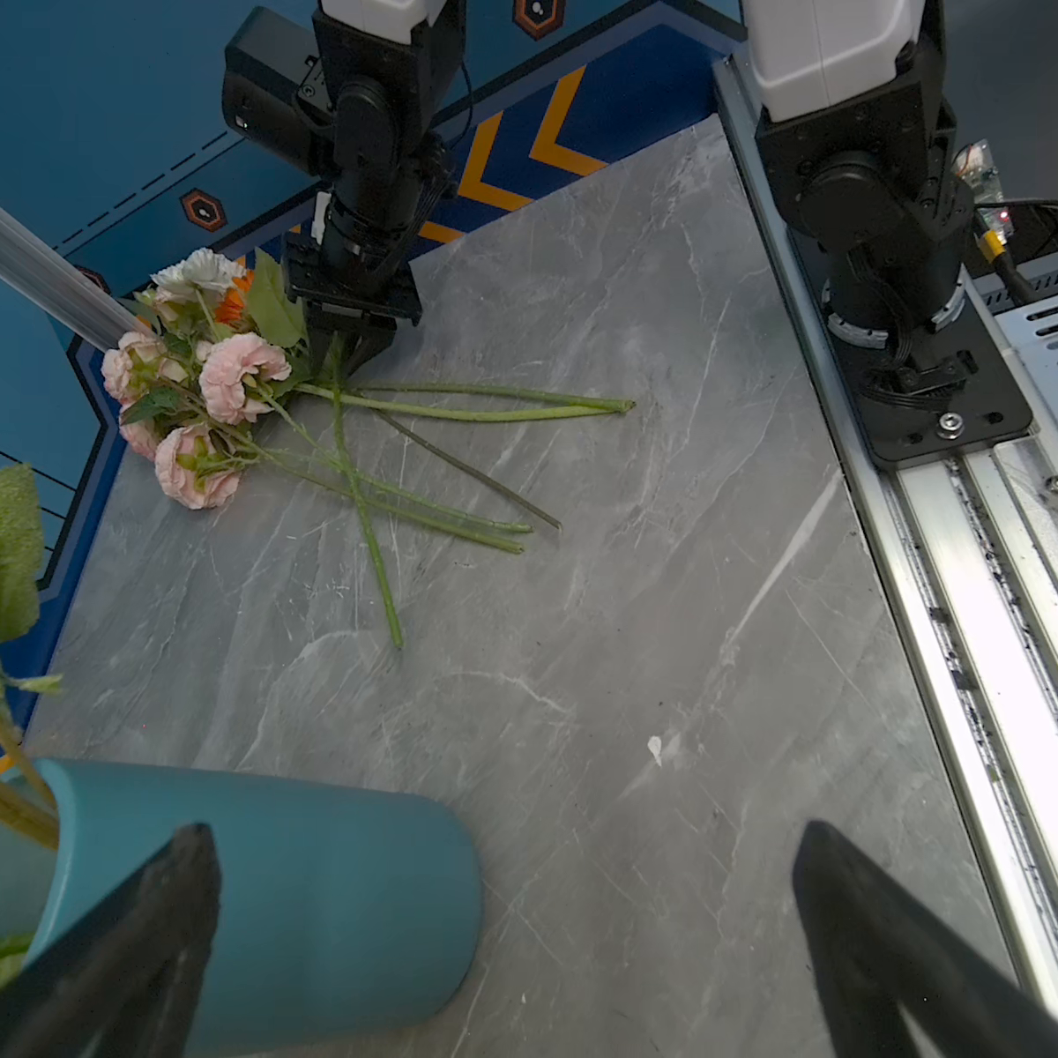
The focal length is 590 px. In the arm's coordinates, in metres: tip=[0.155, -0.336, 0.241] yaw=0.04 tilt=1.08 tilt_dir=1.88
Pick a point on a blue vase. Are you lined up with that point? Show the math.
Blue vase: pixel (279, 897)
Spot straight below the gripper: (726, 891)
Offset right in the picture ≈ -0.125 m
Offset up in the picture ≈ -0.002 m
Picture right, in the arm's axes = (cos(yaw), sin(yaw)) = (cos(0.04), sin(0.04)) = (0.999, 0.040)
Picture up, in the arm's axes = (-sin(yaw), cos(yaw)) = (-0.040, 0.999)
Move = offset right × picture right + offset up × picture up = -0.125 × (0.999, 0.040) + (-0.002) × (-0.040, 0.999) = (-0.125, -0.007) m
Goal = tip + move = (0.155, -0.336) + (-0.125, -0.007) = (0.030, -0.343) m
Length of the move = √((-0.125)² + (-0.007)²) = 0.125 m
Lined up (within 0.02 m)? 0.125 ≥ 0.02, so no
